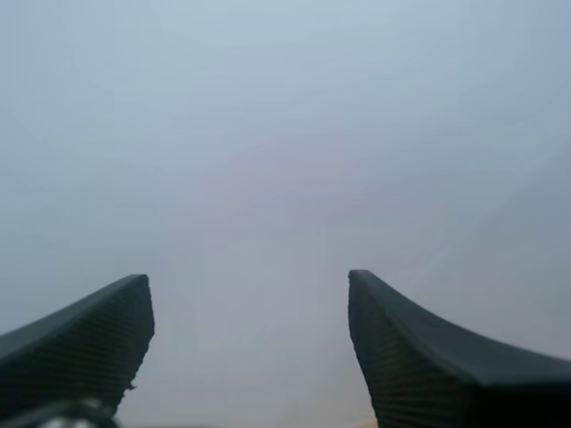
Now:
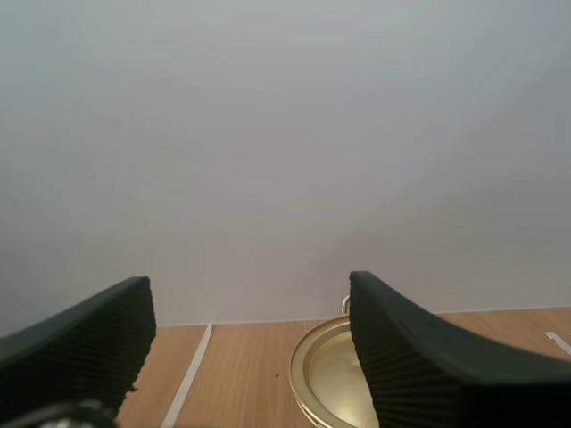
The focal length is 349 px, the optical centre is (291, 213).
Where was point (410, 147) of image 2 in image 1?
[395, 279]
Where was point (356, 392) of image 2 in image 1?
out of view
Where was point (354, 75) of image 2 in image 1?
[328, 226]
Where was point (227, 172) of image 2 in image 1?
[205, 341]
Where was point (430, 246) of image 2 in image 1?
hidden
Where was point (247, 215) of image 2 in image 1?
[234, 372]
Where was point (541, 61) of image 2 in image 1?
[517, 177]
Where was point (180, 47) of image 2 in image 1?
[119, 236]
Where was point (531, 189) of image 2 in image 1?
[513, 288]
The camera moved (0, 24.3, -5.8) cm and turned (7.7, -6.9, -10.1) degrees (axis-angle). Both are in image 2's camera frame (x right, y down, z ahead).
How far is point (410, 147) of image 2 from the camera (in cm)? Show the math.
Match in image 1: (395, 279)
Lens distortion: small
Corrected for the turn = (395, 279) rotated by (-7.7, 6.9, 10.1) degrees = (429, 356)
Shift in y = 356 - 147 = 209 px
Pixels from centre = 356 - 213 = 143 px
Depth = (focal length * move down - pixels from centre * move ahead) / shift = (349 * 24.3 - 143 * (-5.8)) / 209 = (8480.7 - (-829.4)) / 209 = 9310.1 / 209 = 44.5 cm
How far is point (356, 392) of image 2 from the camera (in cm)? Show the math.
Match in image 1: out of view, so can't triangulate
Depth by eye: about 26.8 cm
